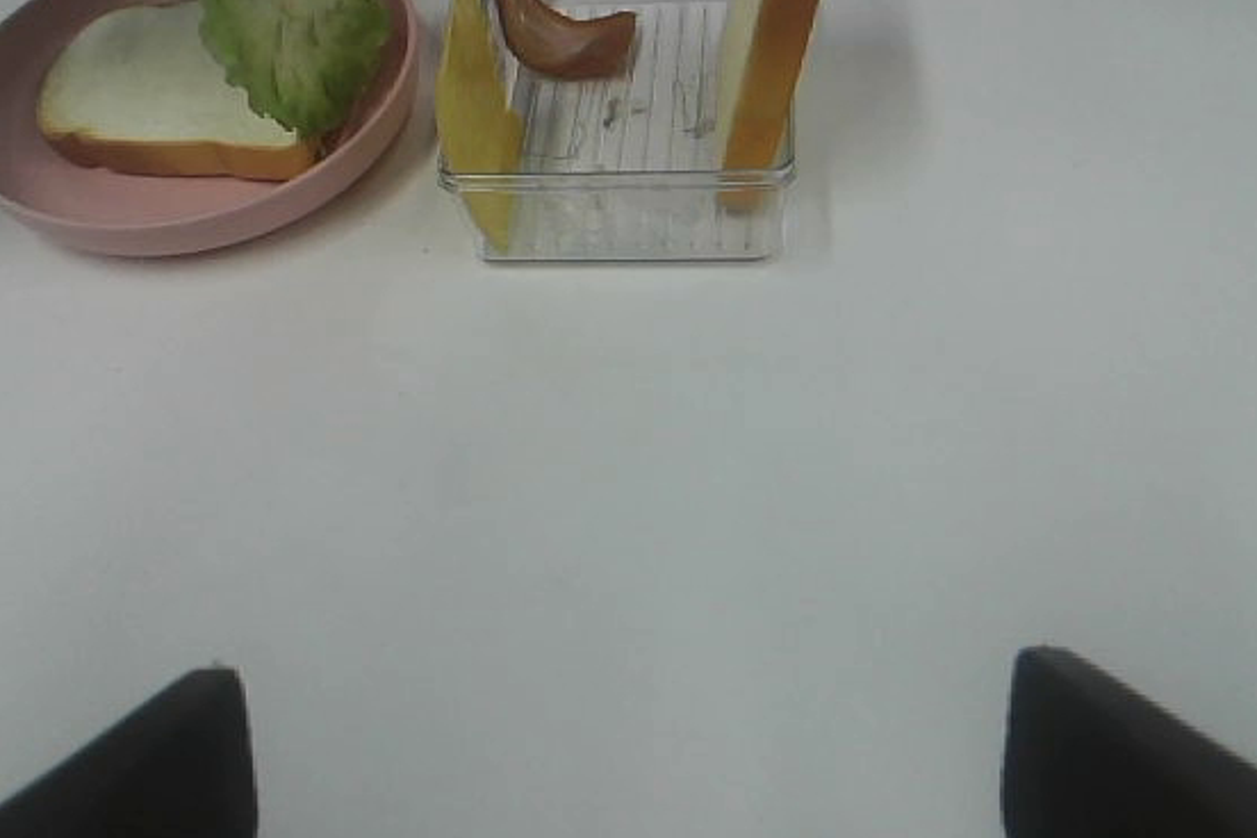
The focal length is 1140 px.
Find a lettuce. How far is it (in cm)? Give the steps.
Position in the image: (294, 21)
Edges: (203, 37), (385, 37)
Size in pixels = 385 - 203 = 182 px
Real size ~ 7.6 cm
Distance from the camera = focal length * real size / size in pixels = 1140 * 7.6 / 182 = 47.6 cm
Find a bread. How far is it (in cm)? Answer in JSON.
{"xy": [140, 101], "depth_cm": 48.7}
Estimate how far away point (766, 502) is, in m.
0.381
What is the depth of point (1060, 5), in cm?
51.8
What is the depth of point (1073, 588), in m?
0.354
